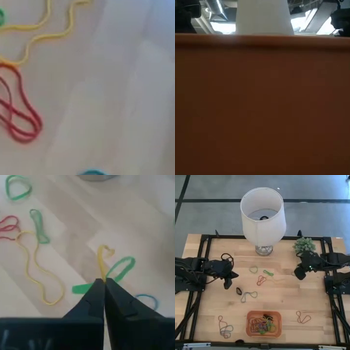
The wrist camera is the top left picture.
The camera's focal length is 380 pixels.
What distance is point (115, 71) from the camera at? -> I'd estimate 37.8 cm.
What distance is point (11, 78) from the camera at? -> I'd estimate 32.3 cm.
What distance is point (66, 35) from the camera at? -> I'd estimate 37.8 cm.
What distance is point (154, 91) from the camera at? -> I'd estimate 38.5 cm.
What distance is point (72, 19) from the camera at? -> I'd estimate 39.3 cm.
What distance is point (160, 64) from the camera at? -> I'd estimate 40.9 cm.
